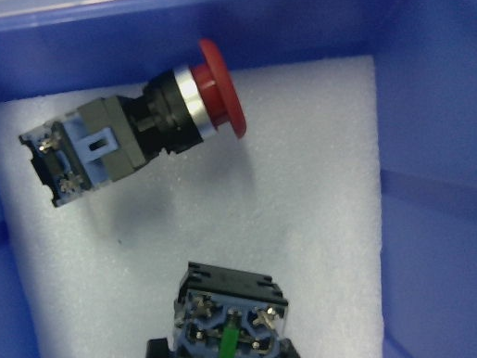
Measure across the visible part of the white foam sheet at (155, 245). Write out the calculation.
Actual span ≈ 16.9 cm
Opposite edges: (15, 252), (380, 235)
Apparent span = √((380 − 15)² + (252 − 235)²) = 365 px
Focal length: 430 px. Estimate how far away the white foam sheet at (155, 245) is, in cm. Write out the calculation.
Distance = focal length × actual span / apparent span = 430 × 16.9 / 365 = 19.9 cm
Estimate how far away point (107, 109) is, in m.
0.15
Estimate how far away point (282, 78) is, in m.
0.19
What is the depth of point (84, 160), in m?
0.15
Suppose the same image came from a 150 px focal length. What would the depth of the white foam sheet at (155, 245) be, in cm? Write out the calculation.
Distance = focal length × actual span / apparent span = 150 × 16.9 / 365 = 6.9 cm
